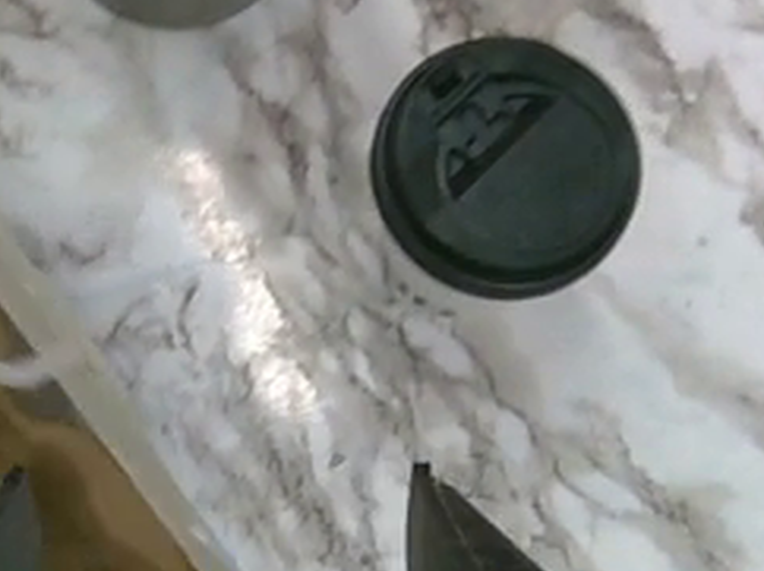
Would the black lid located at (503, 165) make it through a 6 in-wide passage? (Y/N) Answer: Y
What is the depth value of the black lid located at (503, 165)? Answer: 407 mm from the camera.
